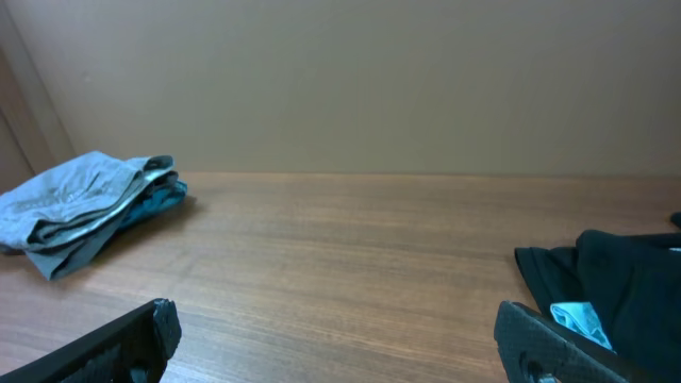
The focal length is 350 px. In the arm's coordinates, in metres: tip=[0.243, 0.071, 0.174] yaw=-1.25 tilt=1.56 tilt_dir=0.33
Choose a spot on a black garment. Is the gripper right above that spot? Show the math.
Black garment: at (618, 271)
Spot straight below the gripper: below the picture
Gap right in the picture ≈ 0.240 m
Gap up in the picture ≈ 0.186 m
Picture right, in the arm's axes = (cos(yaw), sin(yaw)) = (cos(-1.25), sin(-1.25)) = (0.315, -0.949)
Picture up, in the arm's axes = (-sin(yaw), cos(yaw)) = (0.949, 0.315)
Move = gap right × picture right + gap up × picture up = 0.240 × (0.315, -0.949) + 0.186 × (0.949, 0.315) = (0.252, -0.169) m
Target = tip + move = (0.243, 0.071) + (0.252, -0.169) = (0.495, -0.098) m
Distance to move = √(0.252² + (-0.169)²) = 0.303 m
Lined up (within 0.02 m)? 0.303 ≥ 0.02, so no
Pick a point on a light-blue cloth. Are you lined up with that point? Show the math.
Light-blue cloth: at (572, 314)
Spot straight below the gripper: below the picture
Gap right in the picture ≈ 0.173 m
Gap up in the picture ≈ 0.142 m
Picture right, in the arm's axes = (cos(yaw), sin(yaw)) = (cos(-1.25), sin(-1.25)) = (0.315, -0.949)
Picture up, in the arm's axes = (-sin(yaw), cos(yaw)) = (0.949, 0.315)
Move = gap right × picture right + gap up × picture up = 0.173 × (0.315, -0.949) + 0.142 × (0.949, 0.315) = (0.189, -0.119) m
Target = tip + move = (0.243, 0.071) + (0.189, -0.119) = (0.432, -0.048) m
Distance to move = √(0.189² + (-0.119)²) = 0.223 m
Lined up (within 0.02 m)? 0.223 ≥ 0.02, so no
